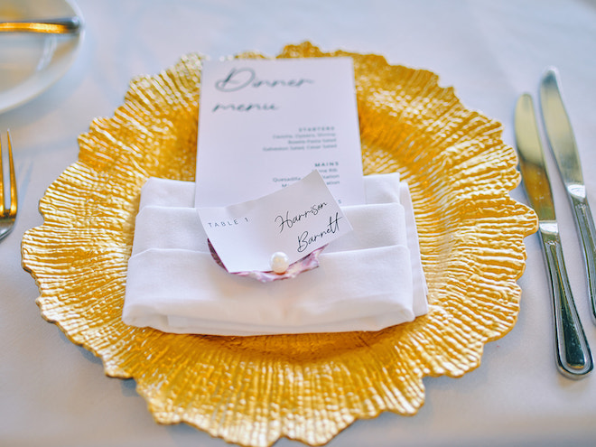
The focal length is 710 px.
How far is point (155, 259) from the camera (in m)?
0.428
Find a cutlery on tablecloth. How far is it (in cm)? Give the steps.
Location: (552, 245)
Opposite edges: (522, 96), (579, 377)
Apparent span = √((579 - 522)² + (377 - 96)²) = 287 px
True span ≈ 18.9 cm
Distance = focal length × true span / apparent span = 710 × 18.9 / 287 = 46.8 cm
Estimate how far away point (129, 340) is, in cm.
41.6
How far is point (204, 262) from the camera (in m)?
0.429
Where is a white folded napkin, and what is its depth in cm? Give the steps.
Location: (277, 306)
Opposite edges: (128, 274), (421, 268)
Apparent span = √((421 - 128)² + (274 - 268)²) = 293 px
True span ≈ 17.4 cm
Distance = focal length × true span / apparent span = 710 × 17.4 / 293 = 42.2 cm
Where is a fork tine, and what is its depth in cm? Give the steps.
Location: (12, 179)
Opposite edges: (8, 130), (13, 216)
Apparent span = √((13 - 8)² + (216 - 130)²) = 86 px
True span ≈ 6.0 cm
Distance = focal length × true span / apparent span = 710 × 6.0 / 86 = 49.5 cm
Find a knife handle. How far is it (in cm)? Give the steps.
Location: (563, 310)
Opposite edges: (547, 223), (578, 377)
Apparent span = √((578 - 547)² + (377 - 223)²) = 157 px
True span ≈ 9.5 cm
Distance = focal length × true span / apparent span = 710 × 9.5 / 157 = 43.0 cm
